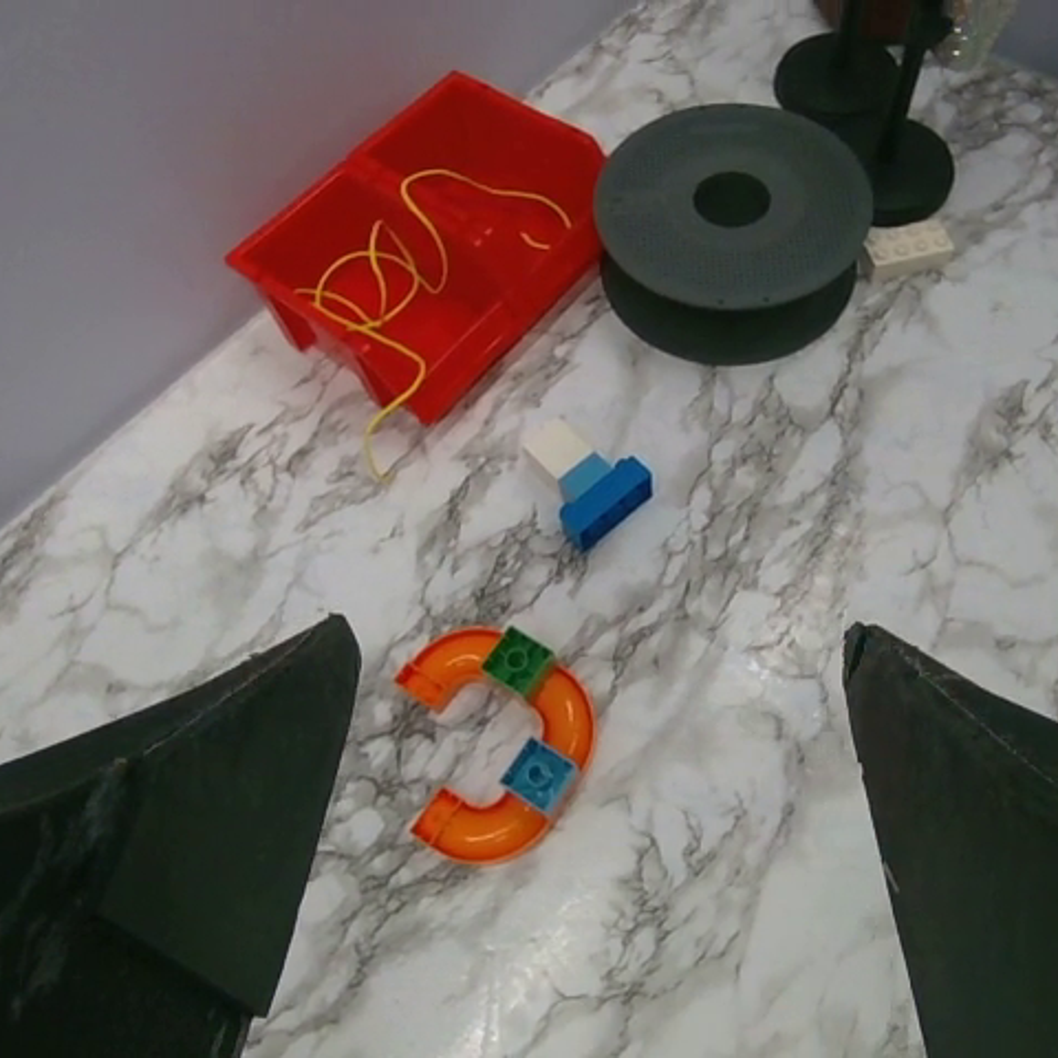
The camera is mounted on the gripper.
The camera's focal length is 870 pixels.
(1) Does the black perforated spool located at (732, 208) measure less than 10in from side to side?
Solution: Yes
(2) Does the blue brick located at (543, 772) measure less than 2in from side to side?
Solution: Yes
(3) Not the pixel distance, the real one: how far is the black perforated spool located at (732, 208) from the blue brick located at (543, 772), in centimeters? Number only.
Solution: 42.0
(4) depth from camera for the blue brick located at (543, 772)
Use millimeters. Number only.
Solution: 486
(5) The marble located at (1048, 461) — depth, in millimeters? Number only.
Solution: 589
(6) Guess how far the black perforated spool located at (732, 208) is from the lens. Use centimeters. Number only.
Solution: 63.2
